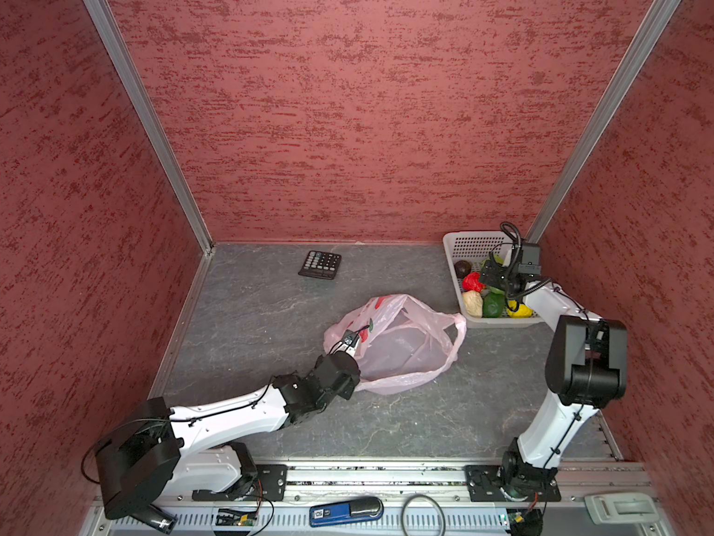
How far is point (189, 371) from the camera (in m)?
0.925
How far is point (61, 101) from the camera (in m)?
0.643
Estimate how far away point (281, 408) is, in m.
0.556
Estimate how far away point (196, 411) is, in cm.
47.6
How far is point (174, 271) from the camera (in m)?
1.064
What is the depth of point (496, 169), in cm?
104.1
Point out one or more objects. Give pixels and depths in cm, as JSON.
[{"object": "black cable ring", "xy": [444, 521], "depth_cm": 70.4}, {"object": "black calculator", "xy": [322, 264], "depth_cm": 115.3}, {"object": "blue black device", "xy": [364, 509], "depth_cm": 67.2}]
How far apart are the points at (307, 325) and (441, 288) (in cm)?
46.3
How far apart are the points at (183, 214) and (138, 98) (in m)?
0.364
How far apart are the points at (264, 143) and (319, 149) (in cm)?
15.8
